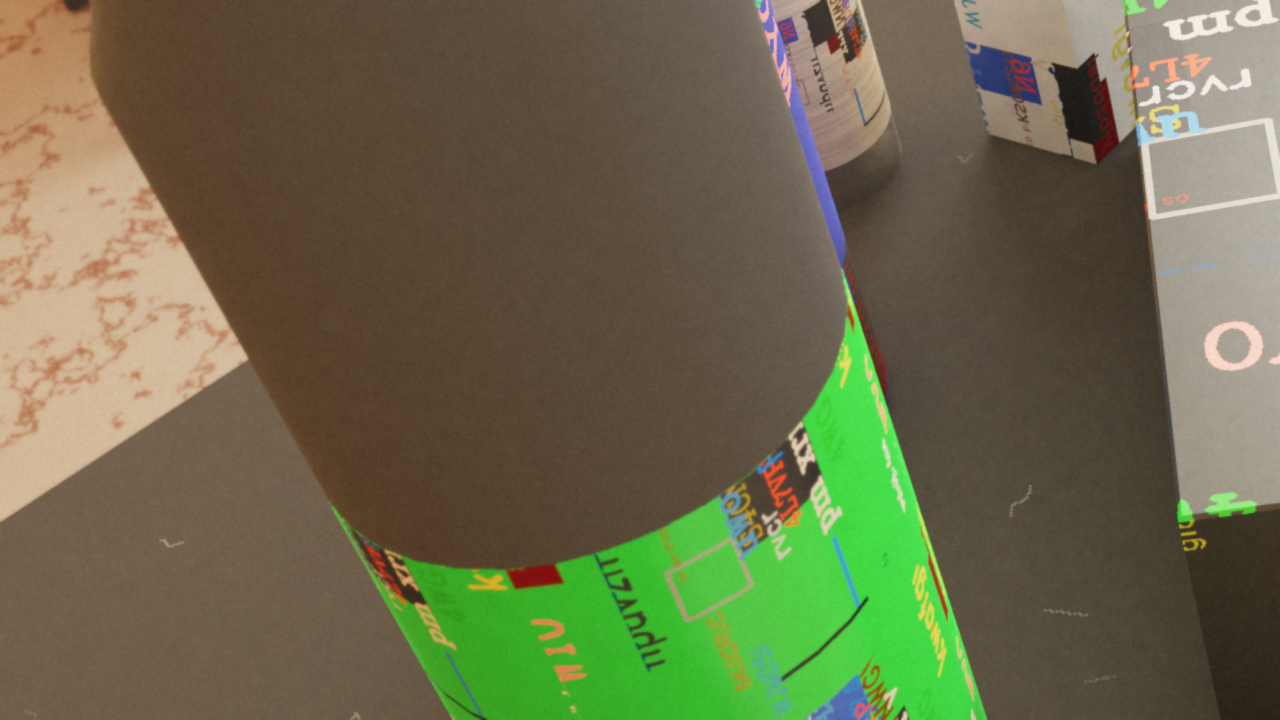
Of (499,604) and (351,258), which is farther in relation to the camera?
(499,604)

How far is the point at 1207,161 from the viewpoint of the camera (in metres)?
0.452

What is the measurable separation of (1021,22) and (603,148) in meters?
0.324

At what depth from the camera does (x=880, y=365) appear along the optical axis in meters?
0.528

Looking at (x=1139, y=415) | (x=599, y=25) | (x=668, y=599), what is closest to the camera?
(x=599, y=25)

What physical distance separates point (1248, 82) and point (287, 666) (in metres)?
0.268

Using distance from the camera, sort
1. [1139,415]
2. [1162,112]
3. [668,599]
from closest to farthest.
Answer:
[668,599]
[1162,112]
[1139,415]

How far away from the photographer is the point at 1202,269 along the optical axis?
16.85 inches

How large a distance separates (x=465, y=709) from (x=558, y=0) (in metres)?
0.133

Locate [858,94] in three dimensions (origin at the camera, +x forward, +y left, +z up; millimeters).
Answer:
(587, -60, 73)

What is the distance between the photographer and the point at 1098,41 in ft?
1.858

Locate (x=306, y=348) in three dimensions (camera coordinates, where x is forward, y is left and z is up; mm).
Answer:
(286, 44, 2)

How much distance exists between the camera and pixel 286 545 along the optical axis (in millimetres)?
570

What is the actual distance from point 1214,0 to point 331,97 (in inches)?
11.68

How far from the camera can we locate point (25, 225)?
7.041 feet

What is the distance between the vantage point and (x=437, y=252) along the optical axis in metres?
0.268

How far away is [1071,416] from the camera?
1.694 ft

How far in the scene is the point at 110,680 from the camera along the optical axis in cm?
55.2

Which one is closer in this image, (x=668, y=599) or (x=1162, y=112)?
(x=668, y=599)

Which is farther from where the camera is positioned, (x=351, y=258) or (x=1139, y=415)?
(x=1139, y=415)

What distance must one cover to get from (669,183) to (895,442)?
90 millimetres

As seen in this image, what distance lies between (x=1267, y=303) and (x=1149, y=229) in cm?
3.6

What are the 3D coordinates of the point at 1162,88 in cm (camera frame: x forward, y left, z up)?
(47.6, -11.6, 6.0)
